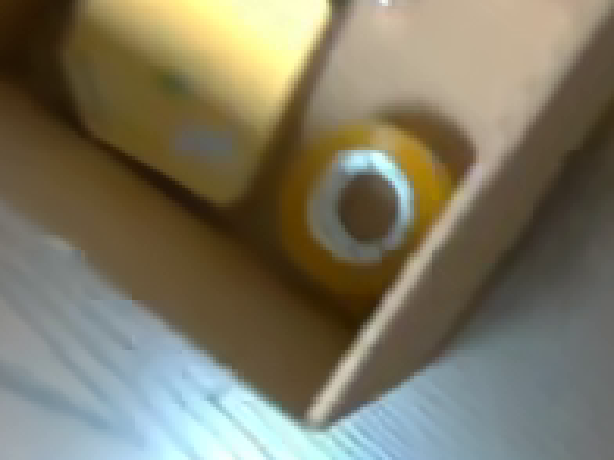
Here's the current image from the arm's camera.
Query: Range to the box wall at pixel column 471, row 220? In mm, please. No need to be exact.
Result: Its depth is about 254 millimetres.
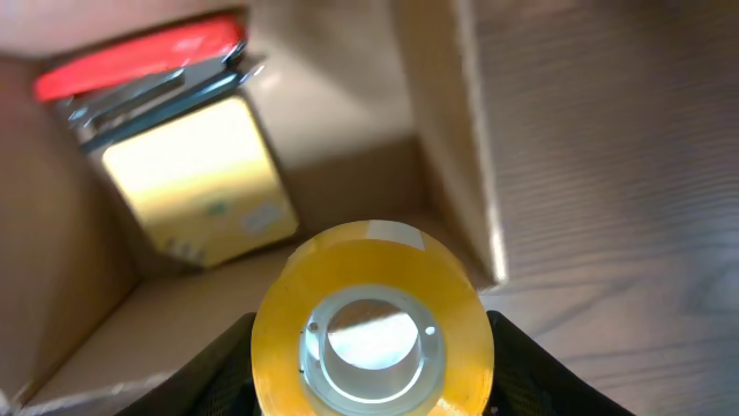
Query: Range to the point at column 207, row 79? In mm, please. No need to be exact.
Result: Its depth is about 184 millimetres.
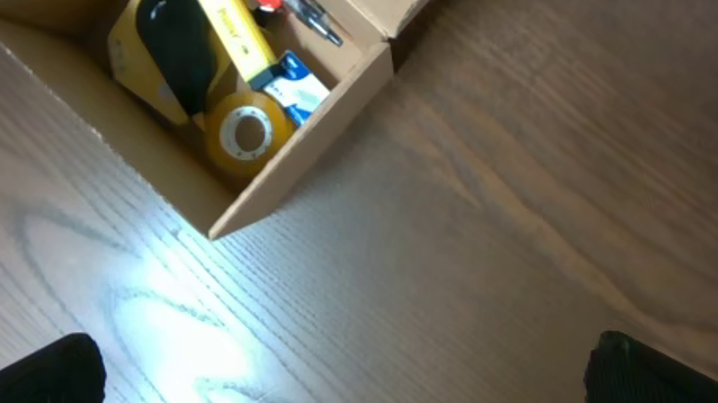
Query: Range to the point at column 3, row 116? In mm, please. No need to be exact.
Result: Its depth is about 367 millimetres.
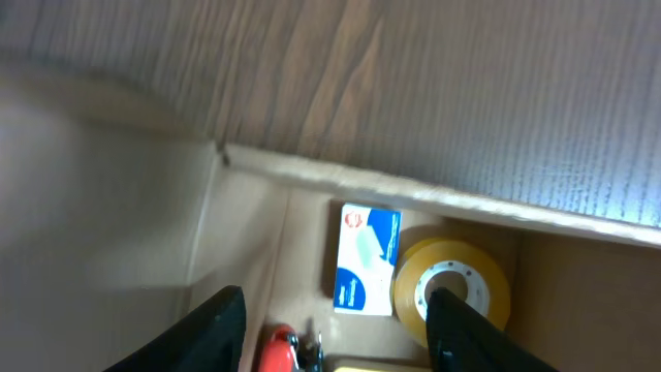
Query: Range to the point at column 631, row 262? In mm, please. No need to be exact.
Result: Its depth is about 110 millimetres.
